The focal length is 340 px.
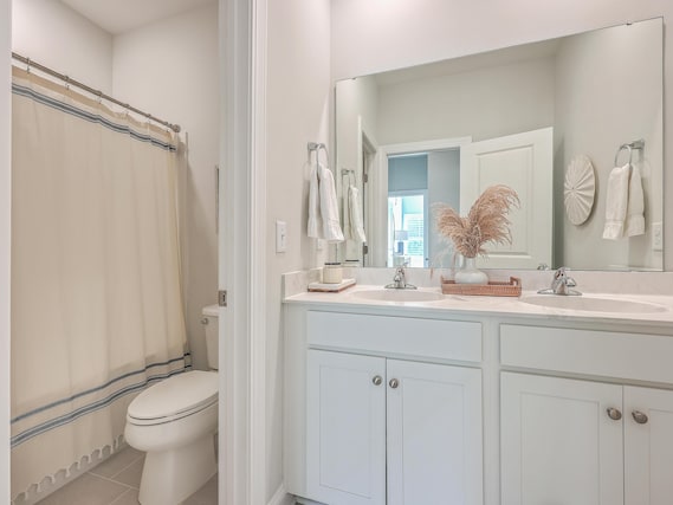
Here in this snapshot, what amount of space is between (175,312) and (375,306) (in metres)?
1.36

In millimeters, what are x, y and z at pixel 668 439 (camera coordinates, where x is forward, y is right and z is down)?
(976, 924, 520)

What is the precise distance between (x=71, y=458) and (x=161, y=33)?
95.0 inches

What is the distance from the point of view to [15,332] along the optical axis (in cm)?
130

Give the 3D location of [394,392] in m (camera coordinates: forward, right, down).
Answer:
(1.21, 0.20, 0.49)

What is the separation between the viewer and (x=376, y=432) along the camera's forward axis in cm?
123

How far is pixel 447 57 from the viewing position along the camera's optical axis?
172 cm

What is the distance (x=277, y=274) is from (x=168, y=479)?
0.98 m

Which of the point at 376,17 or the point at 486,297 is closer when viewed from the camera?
the point at 486,297

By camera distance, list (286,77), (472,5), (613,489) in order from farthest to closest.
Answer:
1. (472,5)
2. (286,77)
3. (613,489)

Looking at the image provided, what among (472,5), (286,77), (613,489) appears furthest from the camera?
(472,5)

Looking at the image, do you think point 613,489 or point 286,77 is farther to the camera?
point 286,77

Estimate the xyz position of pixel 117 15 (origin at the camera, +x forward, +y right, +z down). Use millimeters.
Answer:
(2109, -1369, -1479)

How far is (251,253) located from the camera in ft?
3.68

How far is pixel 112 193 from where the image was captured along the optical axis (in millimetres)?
1714

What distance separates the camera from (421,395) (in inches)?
46.6

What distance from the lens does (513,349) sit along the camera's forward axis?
1.09 meters

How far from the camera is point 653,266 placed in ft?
4.69

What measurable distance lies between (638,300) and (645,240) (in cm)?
31

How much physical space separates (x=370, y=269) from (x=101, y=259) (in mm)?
1341

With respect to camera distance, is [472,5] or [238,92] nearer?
[238,92]

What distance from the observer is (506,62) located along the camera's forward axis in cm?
165

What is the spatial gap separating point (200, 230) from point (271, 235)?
3.59 feet
